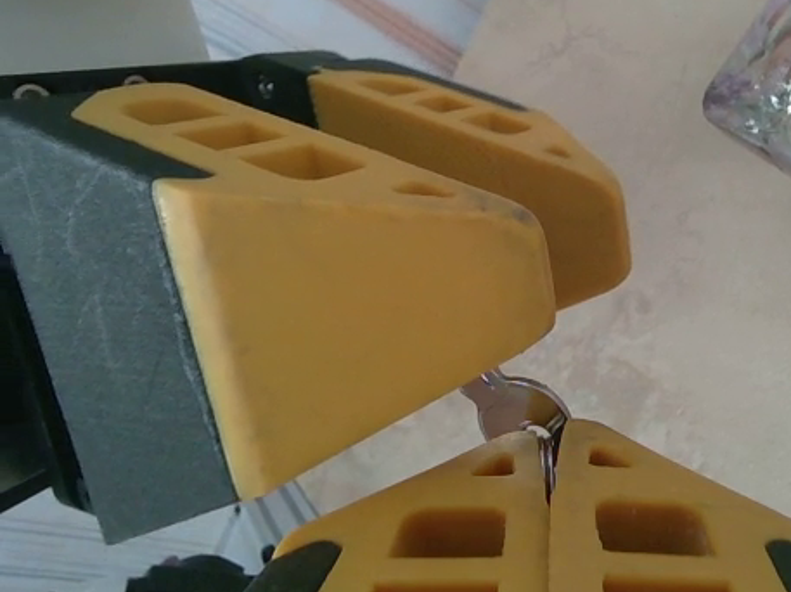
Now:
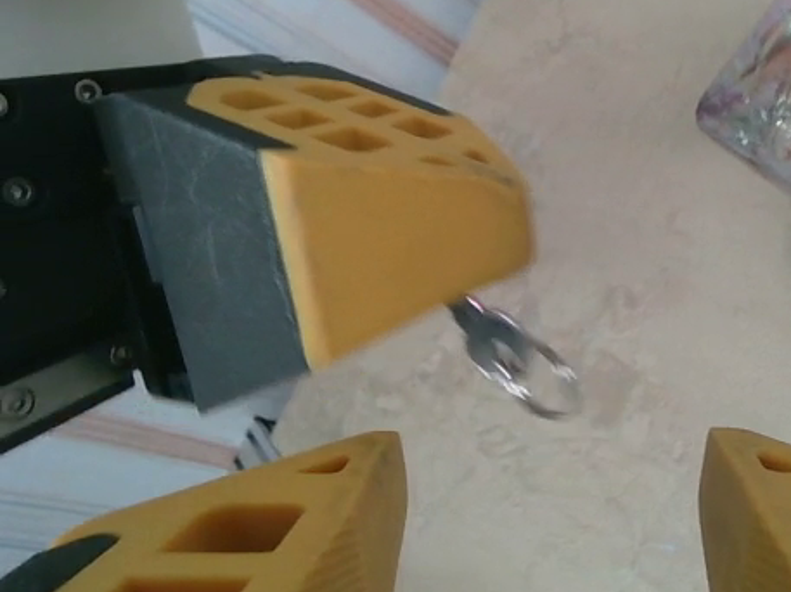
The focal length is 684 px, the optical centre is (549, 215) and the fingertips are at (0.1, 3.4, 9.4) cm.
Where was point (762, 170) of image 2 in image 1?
[774, 159]
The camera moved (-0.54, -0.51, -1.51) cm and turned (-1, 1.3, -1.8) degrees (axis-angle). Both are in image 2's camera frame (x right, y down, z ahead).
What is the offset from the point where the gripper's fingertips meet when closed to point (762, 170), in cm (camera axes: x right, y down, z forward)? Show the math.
In image 1: (774, 159)
Lens distortion: small
With the camera's turn undone = (774, 159) rotated by (1, -1.3, 1.8) degrees = (759, 154)
Parallax in y = 154 - 170 = -16 px
Pixels from centre = 154 - 215 = -61 px
Depth = (focal length · move down - pixels from centre · move ahead) / parallax = (684 · (-0.51) - (-61) · (-1.51)) / (-16) = (-348.84 - 92.11) / (-16) = -440.95 / (-16) = 27.6 cm
Right of the camera = (x - centre x) · depth / focal length = (762 - 549) · 27.6 / 684 = 8.6 cm
Down from the camera = (y - centre y) · depth / focal length = (170 - 215) · 27.6 / 684 = -1.8 cm
Offset = (right, down, depth) - fingertips = (8.6, -1.8, 27.6) - (0.1, 3.4, 9.4) = (8.5, -5.2, 18.2) cm
Would the fingertips close on that exact spot? no
